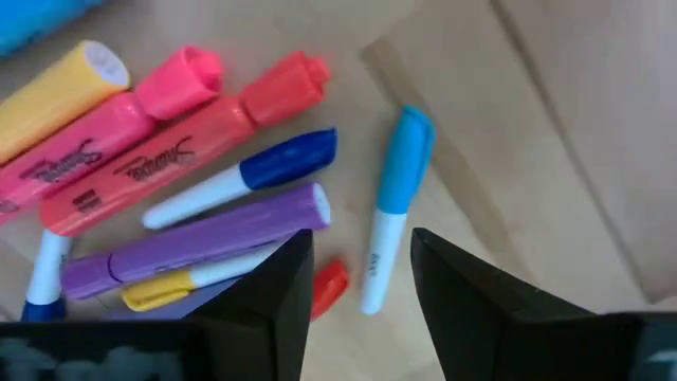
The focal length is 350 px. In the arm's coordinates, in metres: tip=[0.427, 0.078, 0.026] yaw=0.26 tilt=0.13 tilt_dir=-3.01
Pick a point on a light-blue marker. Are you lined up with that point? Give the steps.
Light-blue marker: pixel (390, 212)
Where the gripper would land: (373, 217)
Offset right in the picture ~ 0.006 m
Offset up in the picture ~ 0.004 m
Picture right, in the arm's axes = (cos(yaw), sin(yaw)) = (cos(0.26), sin(0.26)) = (0.966, 0.257)
Picture up, in the arm's axes = (-sin(yaw), cos(yaw)) = (-0.257, 0.966)
Move = offset right * picture right + offset up * picture up = 0.006 * (0.966, 0.257) + 0.004 * (-0.257, 0.966) = (0.005, 0.005) m
Goal = tip + move = (0.427, 0.078) + (0.005, 0.005) = (0.432, 0.083) m
Distance to move = sqrt(0.005**2 + 0.005**2) = 0.007 m
Lined up (within 0.02 m)? 0.007 < 0.02, so yes
